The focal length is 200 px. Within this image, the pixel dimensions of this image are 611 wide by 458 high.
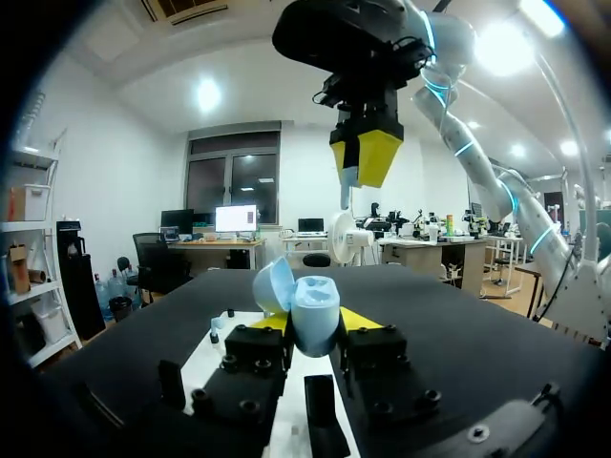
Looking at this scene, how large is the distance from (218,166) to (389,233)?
105.30 inches

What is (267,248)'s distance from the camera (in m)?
2.608

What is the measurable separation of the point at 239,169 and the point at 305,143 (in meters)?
1.074

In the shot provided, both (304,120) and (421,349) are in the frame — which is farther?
(304,120)

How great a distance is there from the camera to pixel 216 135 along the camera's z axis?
2669mm

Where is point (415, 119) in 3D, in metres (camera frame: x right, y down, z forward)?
(1.547, -1.735, 2.427)

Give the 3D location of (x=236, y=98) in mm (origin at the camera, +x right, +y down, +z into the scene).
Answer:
(-1002, -1725, 2010)

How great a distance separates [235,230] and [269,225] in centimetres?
66.3

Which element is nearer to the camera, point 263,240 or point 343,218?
point 343,218

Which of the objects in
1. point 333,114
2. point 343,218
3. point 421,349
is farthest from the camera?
point 333,114

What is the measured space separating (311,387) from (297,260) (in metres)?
2.215

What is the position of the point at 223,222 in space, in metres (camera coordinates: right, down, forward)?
(-1.023, -0.118, 2.109)

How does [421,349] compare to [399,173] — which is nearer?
[421,349]

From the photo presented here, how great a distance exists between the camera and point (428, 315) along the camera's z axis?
0.894 ft

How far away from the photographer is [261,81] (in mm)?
1760

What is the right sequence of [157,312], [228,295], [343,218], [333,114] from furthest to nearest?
[333,114], [343,218], [228,295], [157,312]

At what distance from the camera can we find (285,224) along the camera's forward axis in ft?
9.006

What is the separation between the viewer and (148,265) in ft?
4.527

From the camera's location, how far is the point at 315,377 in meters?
0.113

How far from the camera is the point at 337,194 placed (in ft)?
9.059

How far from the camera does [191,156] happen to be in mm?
2761

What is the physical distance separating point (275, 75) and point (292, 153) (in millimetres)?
1213

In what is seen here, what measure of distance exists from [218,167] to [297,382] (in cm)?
327.7
